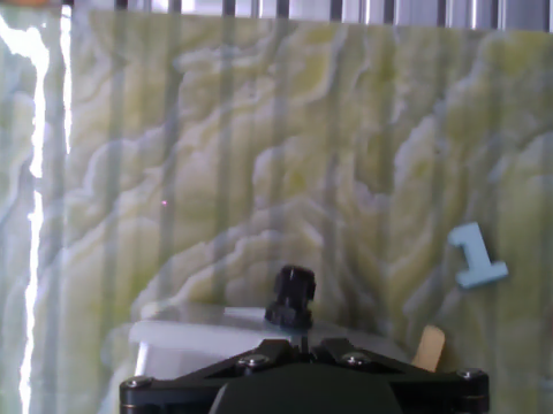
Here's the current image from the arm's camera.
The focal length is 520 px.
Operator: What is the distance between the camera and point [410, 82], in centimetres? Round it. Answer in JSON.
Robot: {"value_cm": 38}
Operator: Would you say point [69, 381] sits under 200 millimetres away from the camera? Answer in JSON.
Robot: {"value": false}
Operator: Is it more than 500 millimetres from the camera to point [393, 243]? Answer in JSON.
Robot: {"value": false}
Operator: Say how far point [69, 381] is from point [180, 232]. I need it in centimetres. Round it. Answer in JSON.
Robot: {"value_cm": 13}
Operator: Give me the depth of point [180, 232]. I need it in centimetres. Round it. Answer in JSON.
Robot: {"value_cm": 39}
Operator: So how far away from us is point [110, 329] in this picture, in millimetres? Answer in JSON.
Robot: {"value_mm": 393}
